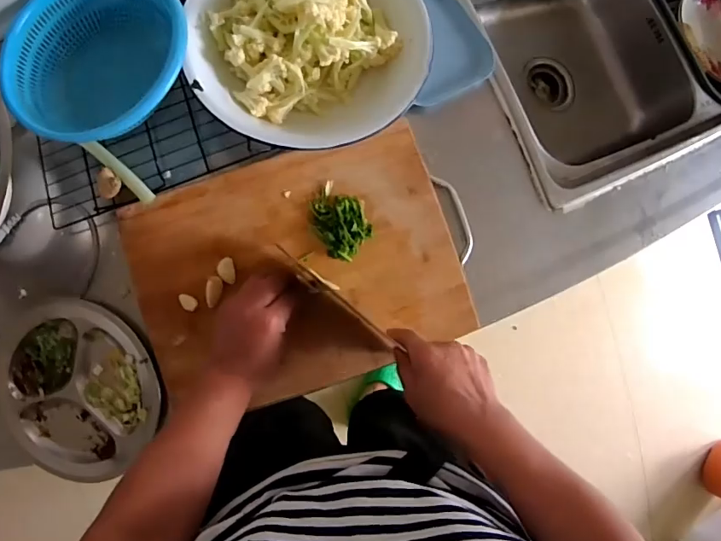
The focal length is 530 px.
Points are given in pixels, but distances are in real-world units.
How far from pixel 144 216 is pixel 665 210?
688 mm

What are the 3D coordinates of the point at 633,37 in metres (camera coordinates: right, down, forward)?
(0.522, -0.408, 0.812)

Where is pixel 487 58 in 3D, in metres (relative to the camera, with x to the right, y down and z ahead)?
(0.173, -0.271, 0.636)

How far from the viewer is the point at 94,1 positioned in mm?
511

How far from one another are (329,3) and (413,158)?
0.20 meters

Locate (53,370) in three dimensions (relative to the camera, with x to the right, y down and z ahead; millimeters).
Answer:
(-355, 129, 536)

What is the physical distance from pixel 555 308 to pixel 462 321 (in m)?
0.96

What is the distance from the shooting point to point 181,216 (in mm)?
551

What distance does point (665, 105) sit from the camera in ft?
2.70

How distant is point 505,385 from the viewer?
1.42m

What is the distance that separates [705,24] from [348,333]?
37.62 inches

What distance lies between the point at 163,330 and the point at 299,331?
14.9 centimetres

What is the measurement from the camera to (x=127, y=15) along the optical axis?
548 mm

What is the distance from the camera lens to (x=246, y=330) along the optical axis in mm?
477

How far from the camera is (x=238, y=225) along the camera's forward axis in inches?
21.78

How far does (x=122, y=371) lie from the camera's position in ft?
1.80

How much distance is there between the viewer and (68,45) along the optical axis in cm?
51.7

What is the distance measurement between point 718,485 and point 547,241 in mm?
1431
